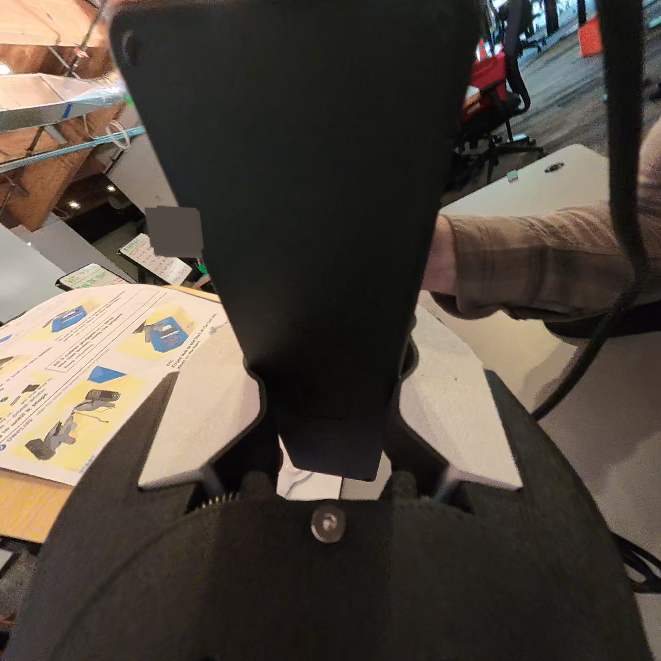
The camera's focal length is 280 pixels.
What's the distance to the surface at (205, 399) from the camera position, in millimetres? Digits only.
78
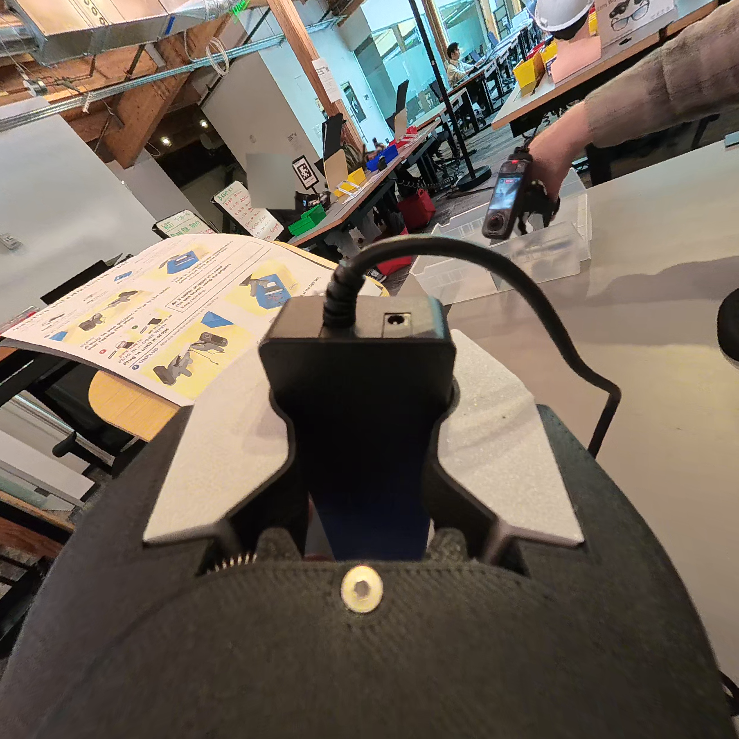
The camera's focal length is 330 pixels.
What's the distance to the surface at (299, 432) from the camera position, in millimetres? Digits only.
96
